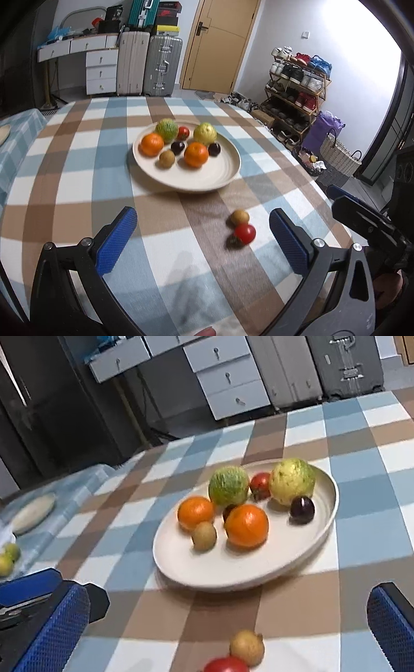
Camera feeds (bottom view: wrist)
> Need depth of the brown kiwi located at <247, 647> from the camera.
about 21.4 cm
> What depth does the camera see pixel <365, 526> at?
about 28.9 cm
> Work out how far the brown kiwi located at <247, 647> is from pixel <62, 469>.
about 265.3 cm
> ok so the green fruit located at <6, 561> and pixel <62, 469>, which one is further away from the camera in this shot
pixel <62, 469>
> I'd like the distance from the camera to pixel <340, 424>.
about 48.4 cm
